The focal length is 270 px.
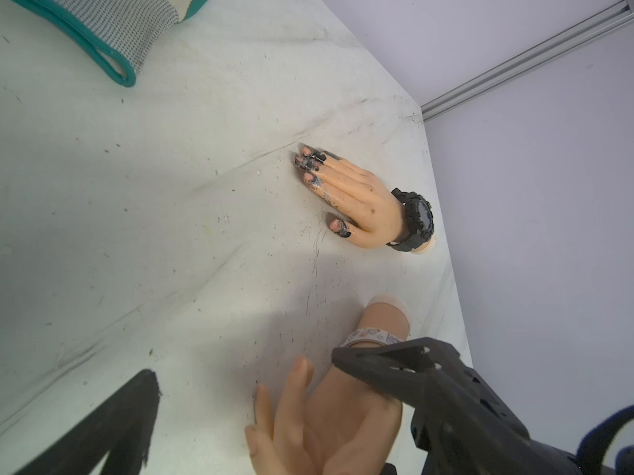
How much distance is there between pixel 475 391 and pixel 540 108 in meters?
0.663

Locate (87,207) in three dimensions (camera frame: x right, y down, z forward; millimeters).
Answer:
(-120, -15, 128)

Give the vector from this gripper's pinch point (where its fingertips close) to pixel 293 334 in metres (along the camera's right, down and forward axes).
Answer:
(-0.012, 0.027, 0.128)

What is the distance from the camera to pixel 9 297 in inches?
4.02

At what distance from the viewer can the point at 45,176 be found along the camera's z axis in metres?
0.117

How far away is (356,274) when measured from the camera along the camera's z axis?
1.038 ft

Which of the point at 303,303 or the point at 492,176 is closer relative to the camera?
the point at 303,303

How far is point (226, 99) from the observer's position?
214mm

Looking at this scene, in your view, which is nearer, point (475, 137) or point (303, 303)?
point (303, 303)

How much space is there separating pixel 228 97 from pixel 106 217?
0.441 ft

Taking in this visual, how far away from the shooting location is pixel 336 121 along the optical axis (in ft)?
1.145

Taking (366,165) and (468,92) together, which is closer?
(366,165)

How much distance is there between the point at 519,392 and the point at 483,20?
68.3 cm

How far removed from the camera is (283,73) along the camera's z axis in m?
0.280

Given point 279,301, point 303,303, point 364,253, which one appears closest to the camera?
point 279,301

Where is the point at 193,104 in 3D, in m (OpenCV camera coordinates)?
(-0.092, -0.092, 0.189)

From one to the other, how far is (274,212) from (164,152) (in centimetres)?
9.6

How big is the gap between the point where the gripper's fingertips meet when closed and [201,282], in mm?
103

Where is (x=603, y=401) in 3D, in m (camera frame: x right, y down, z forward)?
(0.512, 0.276, 0.533)

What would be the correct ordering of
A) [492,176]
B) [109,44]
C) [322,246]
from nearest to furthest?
1. [109,44]
2. [322,246]
3. [492,176]

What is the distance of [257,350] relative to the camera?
0.635 ft

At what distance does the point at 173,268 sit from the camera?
15.7 centimetres

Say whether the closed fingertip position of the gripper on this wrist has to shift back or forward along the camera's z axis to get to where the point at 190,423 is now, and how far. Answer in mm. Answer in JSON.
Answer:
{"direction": "forward", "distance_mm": 54}

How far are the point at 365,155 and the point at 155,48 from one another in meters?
0.286

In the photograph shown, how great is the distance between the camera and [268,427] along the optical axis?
178 millimetres

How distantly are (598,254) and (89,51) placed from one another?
2.518ft

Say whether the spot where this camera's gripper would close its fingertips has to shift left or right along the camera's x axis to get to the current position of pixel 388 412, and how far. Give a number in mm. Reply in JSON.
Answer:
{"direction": "right", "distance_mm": 52}
